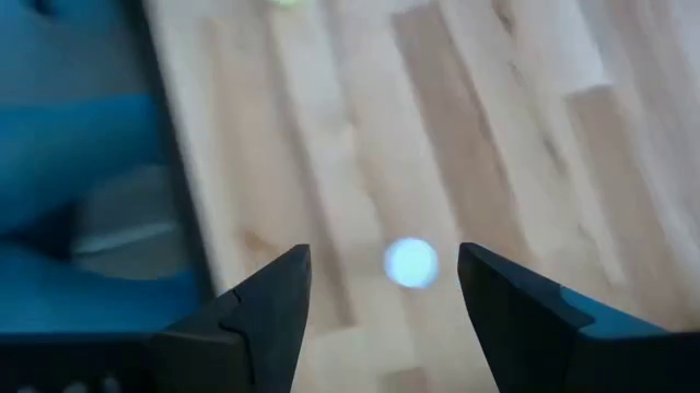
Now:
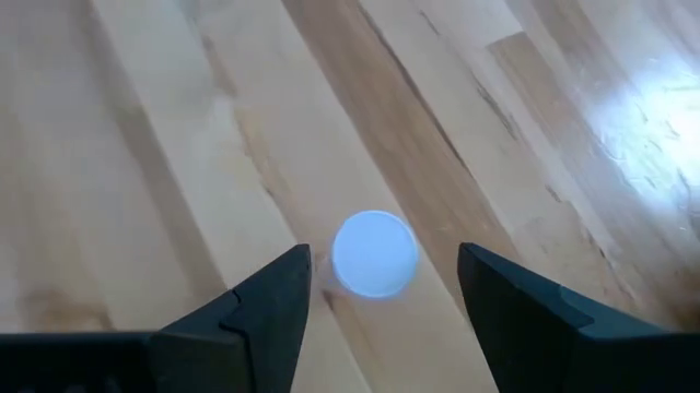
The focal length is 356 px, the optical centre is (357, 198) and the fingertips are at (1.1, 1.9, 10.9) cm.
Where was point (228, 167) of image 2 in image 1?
[347, 175]
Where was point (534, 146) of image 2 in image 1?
[576, 186]
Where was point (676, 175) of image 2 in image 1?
out of view
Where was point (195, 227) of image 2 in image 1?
[323, 209]
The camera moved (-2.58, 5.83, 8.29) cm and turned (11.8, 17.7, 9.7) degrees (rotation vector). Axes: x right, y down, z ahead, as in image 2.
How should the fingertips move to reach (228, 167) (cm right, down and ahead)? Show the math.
Same point in image 1: (347, 175)
Lens distortion: small
With the camera's turn undone = (347, 175) rotated by (-11.8, -17.7, -9.7) degrees = (234, 262)
Shift in y = 262 - 167 = 95 px
Pixels from centre = 262 - 198 = 64 px
Depth = (focal length × move down - pixels from centre × move ahead) / shift = (356 × 5.83 - 64 × 8.29) / 95 = (2075.48 - 530.56) / 95 = 1544.92 / 95 = 16.3 cm
Right of the camera = (x - centre x) × depth / focal length = (228 - 357) × 16.3 / 356 = -5.9 cm
Down from the camera = (y - centre y) × depth / focal length = (167 - 198) × 16.3 / 356 = -1.4 cm
Offset = (right, down, depth) - fingertips = (-5.9, -1.4, 16.3) - (1.1, 1.9, 10.9) = (-7.0, -3.3, 5.4) cm
Would the fingertips close on that exact spot? no
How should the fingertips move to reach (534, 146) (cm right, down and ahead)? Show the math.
Same point in image 1: (576, 186)
Lens distortion: small
With the camera's turn undone = (576, 186) rotated by (-11.8, -17.7, -9.7) degrees = (447, 233)
Shift in x = 447 - 534 = -87 px
Pixels from centre = 447 - 357 = 90 px
Depth = (focal length × move right - pixels from centre × move ahead) / shift = (356 × (-2.58) - 90 × 8.29) / (-87) = (-918.48 - 746.1) / (-87) = -1664.58 / (-87) = 19.1 cm
Right of the camera = (x - centre x) × depth / focal length = (534 - 357) × 19.1 / 356 = 9.5 cm
Down from the camera = (y - centre y) × depth / focal length = (146 - 198) × 19.1 / 356 = -2.8 cm
Offset = (right, down, depth) - fingertips = (9.5, -2.8, 19.1) - (1.1, 1.9, 10.9) = (8.4, -4.7, 8.2) cm
Would the fingertips close on that exact spot? no
